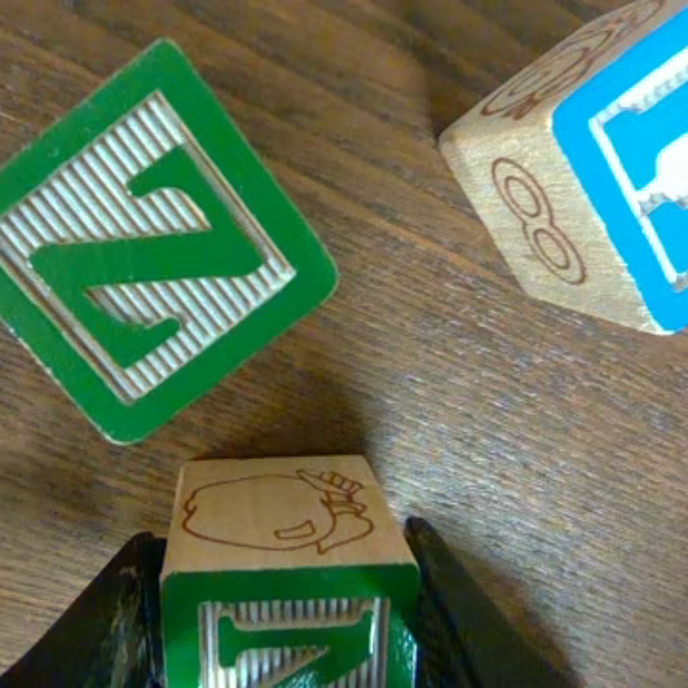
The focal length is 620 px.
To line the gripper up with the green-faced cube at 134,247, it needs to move 1.2 centimeters to the left.
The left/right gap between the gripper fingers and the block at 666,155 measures 4.3 centimeters to the right.
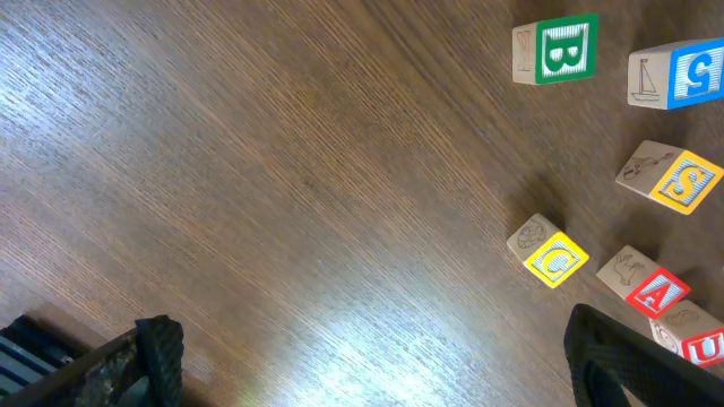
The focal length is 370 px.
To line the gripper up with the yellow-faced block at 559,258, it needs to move 12.0 centimeters to the right.
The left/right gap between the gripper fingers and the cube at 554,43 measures 9.6 centimeters to the right.
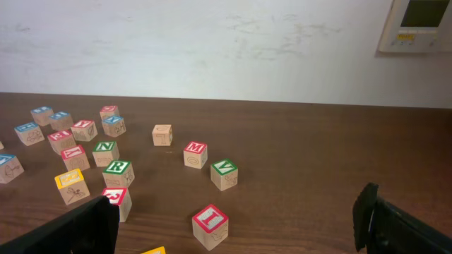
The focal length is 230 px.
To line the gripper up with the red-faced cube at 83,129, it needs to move 26.5 centimeters to the left.
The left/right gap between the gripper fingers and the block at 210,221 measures 1.5 centimeters to the left.
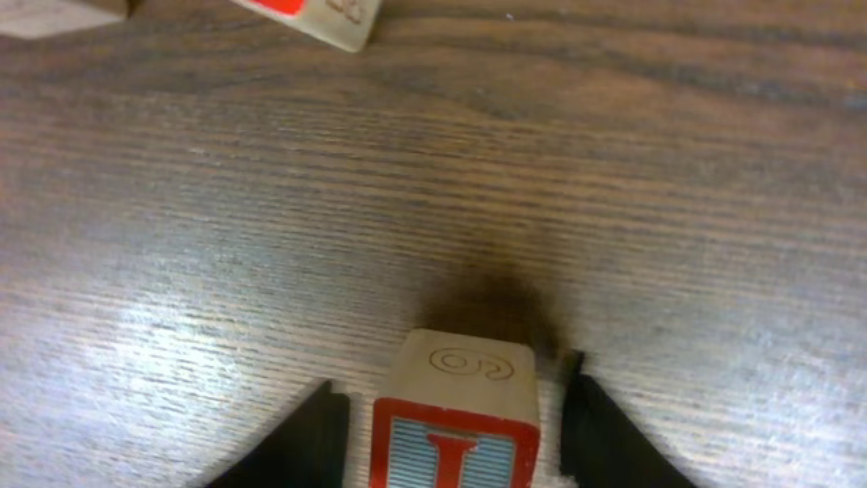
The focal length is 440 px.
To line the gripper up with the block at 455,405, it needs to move 0.5 centimeters to the right.
